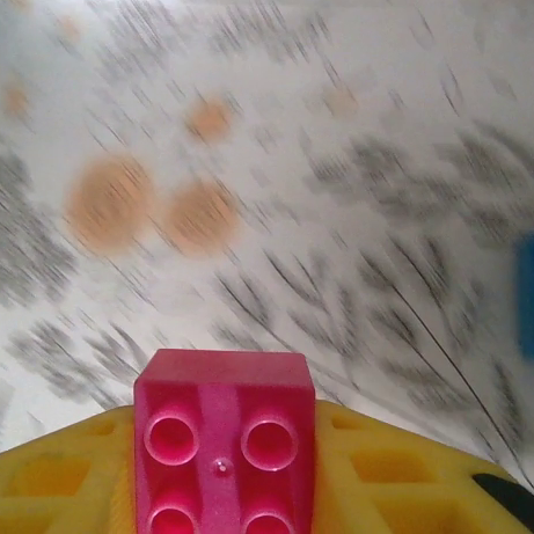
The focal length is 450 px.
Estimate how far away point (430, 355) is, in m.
0.135
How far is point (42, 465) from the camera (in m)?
0.070
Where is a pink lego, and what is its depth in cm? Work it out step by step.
Location: (226, 418)
Edges: (134, 441), (313, 441)
Size in pixels = 313 − 134 = 179 px
Physical size ≈ 3.0 cm
Depth = focal length × physical size / size in pixels = 450 × 3.0 / 179 = 7.5 cm
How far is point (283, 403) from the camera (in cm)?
7.5
